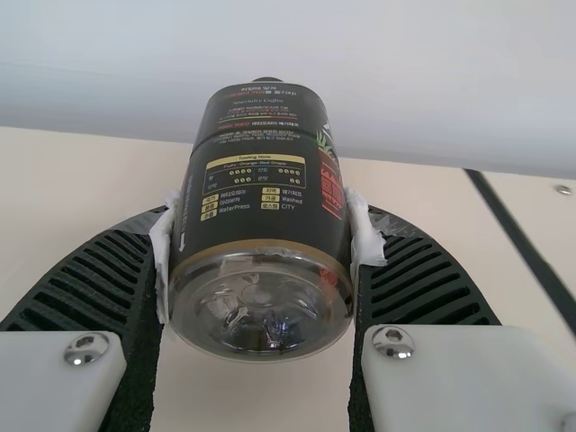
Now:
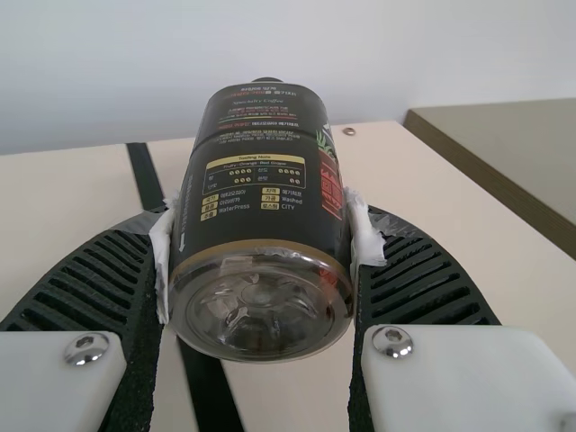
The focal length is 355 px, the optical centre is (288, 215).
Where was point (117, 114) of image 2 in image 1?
[448, 135]
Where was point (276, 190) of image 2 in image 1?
moved
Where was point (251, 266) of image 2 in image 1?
moved
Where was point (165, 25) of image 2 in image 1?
[534, 62]
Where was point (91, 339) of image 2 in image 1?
on the gripper
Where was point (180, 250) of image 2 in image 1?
on the gripper
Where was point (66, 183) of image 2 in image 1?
[442, 198]
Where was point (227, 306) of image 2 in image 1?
moved
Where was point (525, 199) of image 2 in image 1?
out of view
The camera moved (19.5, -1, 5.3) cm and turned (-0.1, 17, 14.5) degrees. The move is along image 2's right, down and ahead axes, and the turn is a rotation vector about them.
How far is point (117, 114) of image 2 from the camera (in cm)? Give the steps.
Match in image 1: (448, 135)
Lens distortion: small
With the camera's turn undone = (448, 135) rotated by (0.1, -17, -14.5) degrees = (312, 118)
Parallax in x = 312 − 117 = 195 px
Pixels from centre = 312 − 288 = 24 px
Depth = (focal length × move right − pixels from centre × move ahead) ÷ parallax = (355 × 19.5 − 24 × 5.3) ÷ 195 = (6922.5 − 127.2) ÷ 195 = 6795.3 ÷ 195 = 34.8 cm
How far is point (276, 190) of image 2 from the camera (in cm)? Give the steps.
Match in image 1: it moved, so can't triangulate
Depth by eye ≈ 10.1 cm
